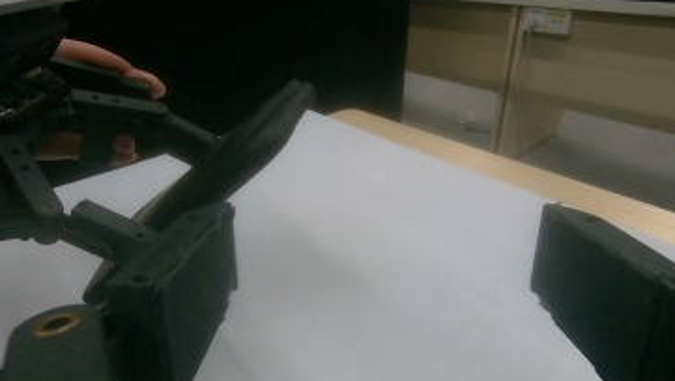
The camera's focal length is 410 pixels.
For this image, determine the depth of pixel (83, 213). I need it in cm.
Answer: 17cm or so.
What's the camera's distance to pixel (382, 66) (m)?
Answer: Somewhere near 1.52m.
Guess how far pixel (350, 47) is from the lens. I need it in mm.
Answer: About 1586mm.
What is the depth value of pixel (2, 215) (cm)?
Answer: It's about 16cm away.
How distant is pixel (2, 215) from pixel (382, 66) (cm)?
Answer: About 146cm apart.
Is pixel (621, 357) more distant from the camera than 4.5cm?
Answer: yes
